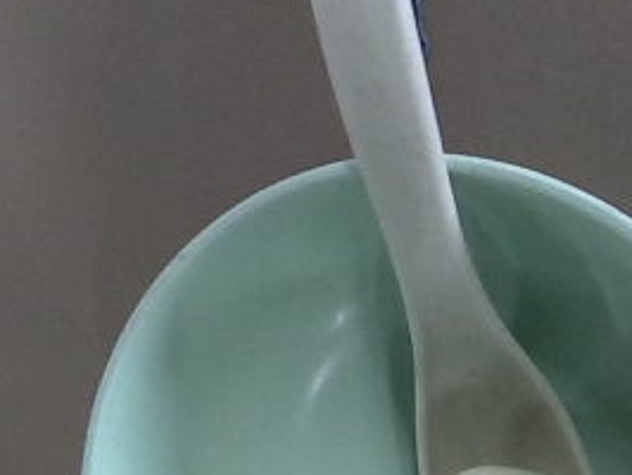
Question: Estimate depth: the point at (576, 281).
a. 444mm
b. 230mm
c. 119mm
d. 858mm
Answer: b

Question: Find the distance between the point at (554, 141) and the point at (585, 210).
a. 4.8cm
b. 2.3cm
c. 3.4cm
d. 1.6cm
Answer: a

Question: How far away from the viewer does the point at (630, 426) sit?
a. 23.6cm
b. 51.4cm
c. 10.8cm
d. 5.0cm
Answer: a

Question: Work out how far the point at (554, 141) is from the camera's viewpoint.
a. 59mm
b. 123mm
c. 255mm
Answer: c

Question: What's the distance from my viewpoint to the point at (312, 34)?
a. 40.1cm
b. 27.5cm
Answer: b

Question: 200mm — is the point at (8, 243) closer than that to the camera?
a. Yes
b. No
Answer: b

